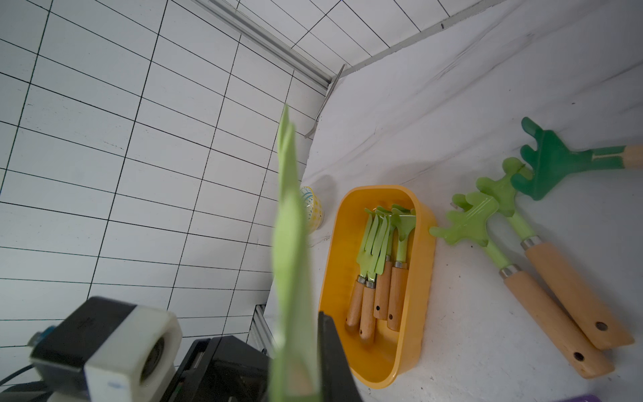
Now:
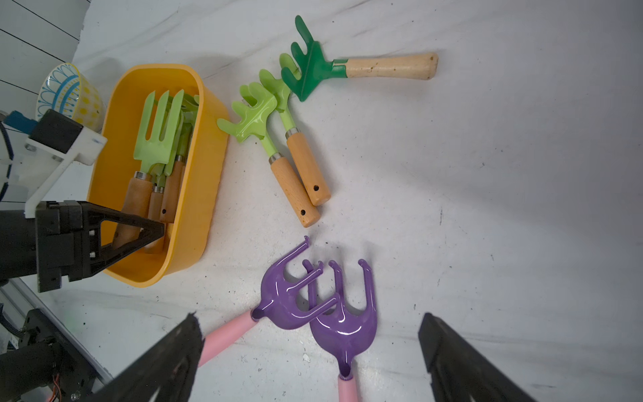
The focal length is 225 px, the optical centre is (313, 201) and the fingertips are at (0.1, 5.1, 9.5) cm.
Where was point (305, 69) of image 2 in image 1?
[536, 164]
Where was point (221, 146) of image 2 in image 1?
[430, 249]
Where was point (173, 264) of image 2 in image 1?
[399, 371]
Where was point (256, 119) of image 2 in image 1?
[470, 222]
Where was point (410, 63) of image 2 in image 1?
out of view
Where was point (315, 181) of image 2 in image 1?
[596, 315]
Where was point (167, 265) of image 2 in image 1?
[395, 373]
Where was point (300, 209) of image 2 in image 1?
[573, 351]
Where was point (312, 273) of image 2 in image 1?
out of view
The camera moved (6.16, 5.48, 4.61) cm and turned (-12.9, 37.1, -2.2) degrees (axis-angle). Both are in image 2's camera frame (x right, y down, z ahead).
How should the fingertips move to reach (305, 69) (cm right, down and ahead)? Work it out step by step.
Same point in image 1: (536, 164)
Lens distortion: small, but non-square pixels can throw off triangulation
Depth ≈ 27.3 cm
Right of the camera ≈ -0.9 cm
Down from the camera ≈ -14.9 cm
Offset = (right, down, depth) - fingertips = (-0.9, -14.9, 27.3) - (0.1, 5.1, 9.5) = (-1.0, -20.0, 17.8) cm
If I closed now, would that point be between the fingertips? no
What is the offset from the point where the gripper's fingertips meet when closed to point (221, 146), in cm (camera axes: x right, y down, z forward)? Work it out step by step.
Same point in image 1: (430, 249)
Lens distortion: small
With the camera's turn undone = (430, 249) rotated by (12.9, -37.1, 2.2) degrees = (273, 195)
Parallax in x = 273 - 221 = 52 px
Pixels from centre = 273 - 313 = -40 px
Depth = (focal length * move right - pixels from centre * move ahead) / parallax = (225 * 6.16 - (-40) * 4.61) / 52 = (1386 - (-184.4)) / 52 = 1570.4 / 52 = 30.2 cm
Right of the camera ≈ -12.3 cm
Down from the camera ≈ -6.8 cm
Offset = (right, down, depth) - fingertips = (-12.3, -6.8, 30.2) - (0.1, 5.1, 9.5) = (-12.4, -11.9, 20.7) cm
If I closed now, would that point be between the fingertips? no
